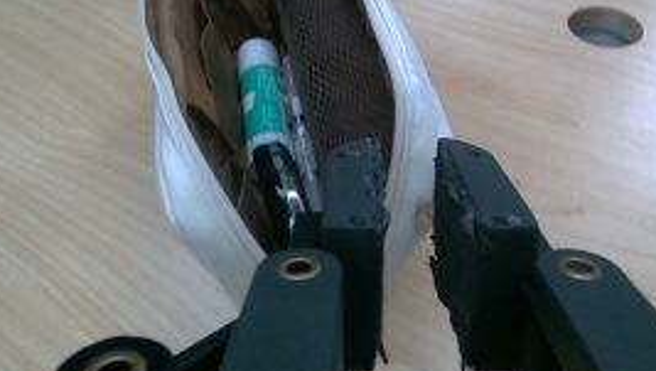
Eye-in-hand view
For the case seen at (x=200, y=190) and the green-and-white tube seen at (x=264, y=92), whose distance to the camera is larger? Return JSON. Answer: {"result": "green-and-white tube"}
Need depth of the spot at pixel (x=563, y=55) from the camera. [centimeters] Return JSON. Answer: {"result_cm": 33.5}
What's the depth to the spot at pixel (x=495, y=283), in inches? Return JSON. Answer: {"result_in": 3.0}
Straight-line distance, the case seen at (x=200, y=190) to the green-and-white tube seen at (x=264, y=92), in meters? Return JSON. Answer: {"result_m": 0.096}
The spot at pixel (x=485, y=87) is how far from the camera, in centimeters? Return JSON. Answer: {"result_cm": 32.3}
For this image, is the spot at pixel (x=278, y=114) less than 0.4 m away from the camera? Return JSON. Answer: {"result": true}
